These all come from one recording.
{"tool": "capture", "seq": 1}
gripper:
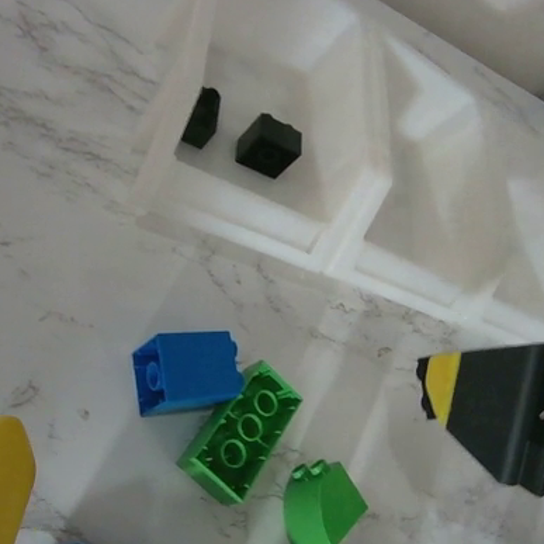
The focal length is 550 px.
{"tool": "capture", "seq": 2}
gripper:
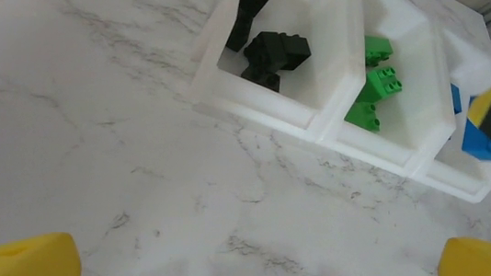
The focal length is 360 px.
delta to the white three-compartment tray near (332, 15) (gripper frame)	0.067 metres right / 0.009 metres up / 0.291 metres forward
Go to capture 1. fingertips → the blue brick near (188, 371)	0.162 metres
